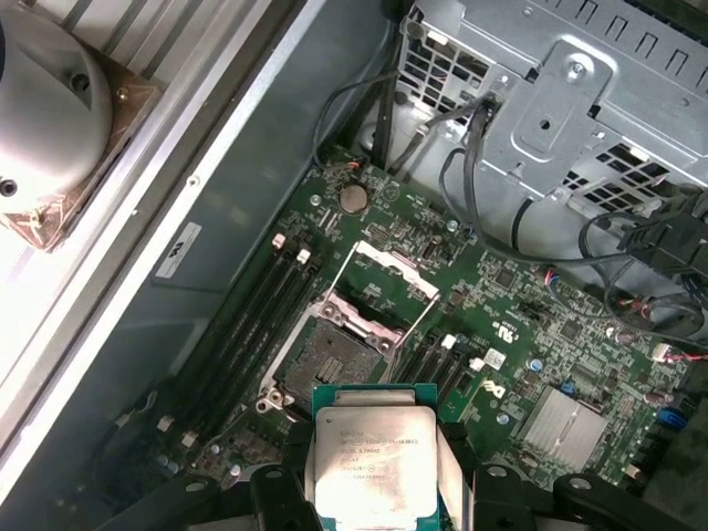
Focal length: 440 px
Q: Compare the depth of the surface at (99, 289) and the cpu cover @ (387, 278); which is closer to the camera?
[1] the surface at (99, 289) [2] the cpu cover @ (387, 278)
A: [1] the surface at (99, 289)
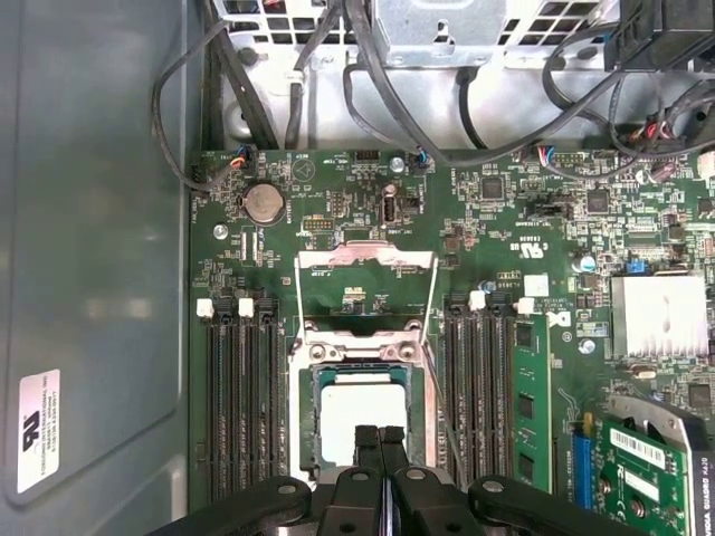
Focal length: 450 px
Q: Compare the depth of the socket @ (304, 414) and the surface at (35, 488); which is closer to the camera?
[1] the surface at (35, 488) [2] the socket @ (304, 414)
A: [1] the surface at (35, 488)
